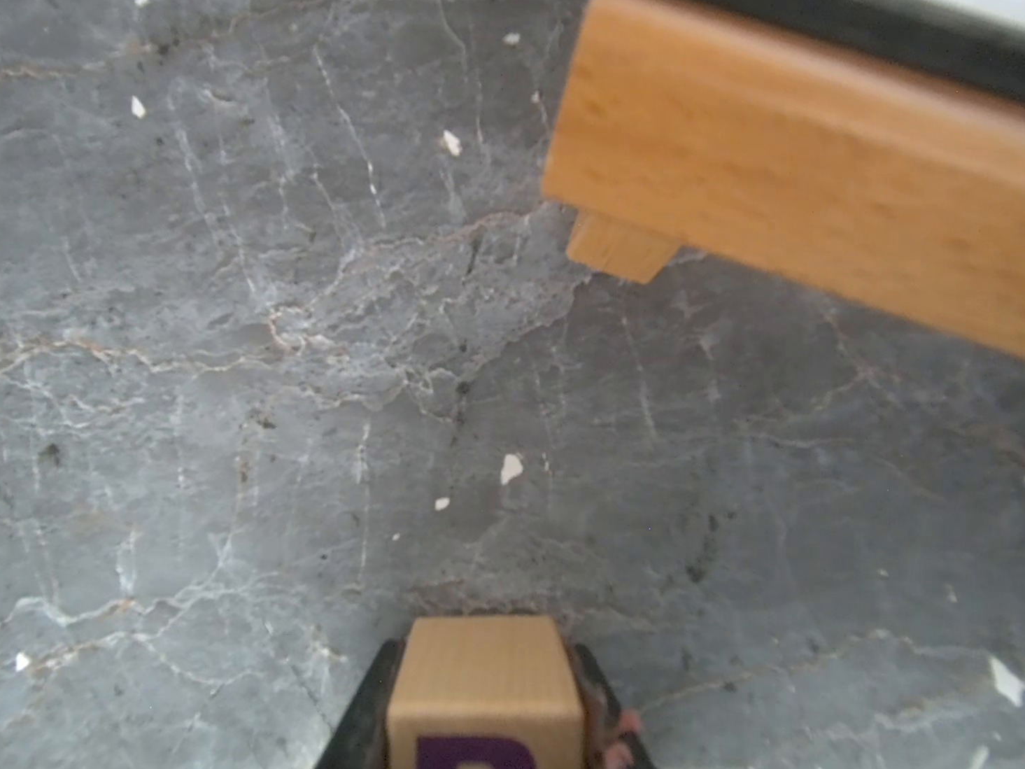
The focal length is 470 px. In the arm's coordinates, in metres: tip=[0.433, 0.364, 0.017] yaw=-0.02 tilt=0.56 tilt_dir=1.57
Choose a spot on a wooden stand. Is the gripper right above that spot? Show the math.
Wooden stand: pixel (981, 216)
Spot straight below the gripper: (498, 665)
Offset right in the image ≈ 0.049 m
Offset up in the image ≈ 0.062 m
Image right, in the arm's axes = (cos(yaw), sin(yaw)) = (cos(-0.02), sin(-0.02)) = (1.000, -0.020)
Image up, in the arm's axes = (-sin(yaw), cos(yaw)) = (0.020, 1.000)
Move = offset right × image right + offset up × image up = 0.049 × (1.000, -0.020) + 0.062 × (0.020, 1.000) = (0.050, 0.061) m
New position = tip + move = (0.433, 0.364) + (0.050, 0.061) = (0.483, 0.425) m
Length of the move = √(0.050² + 0.061²) = 0.079 m
Lined up (within 0.02 m)? 0.079 ≥ 0.02, so no
